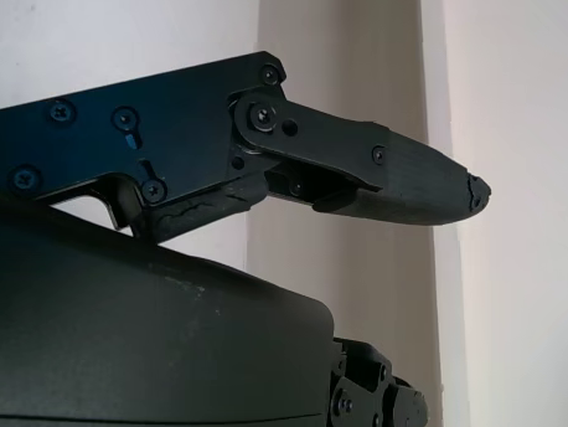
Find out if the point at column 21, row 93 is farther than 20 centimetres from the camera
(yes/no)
yes

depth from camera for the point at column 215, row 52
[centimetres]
63.3 centimetres.

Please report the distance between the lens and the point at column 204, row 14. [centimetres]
Roughly 59.5 centimetres.

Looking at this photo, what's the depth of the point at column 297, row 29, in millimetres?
The point at column 297, row 29 sits about 918 millimetres away.

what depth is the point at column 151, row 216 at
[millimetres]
Roughly 79 millimetres from the viewpoint.

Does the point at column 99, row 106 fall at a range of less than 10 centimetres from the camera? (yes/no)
yes

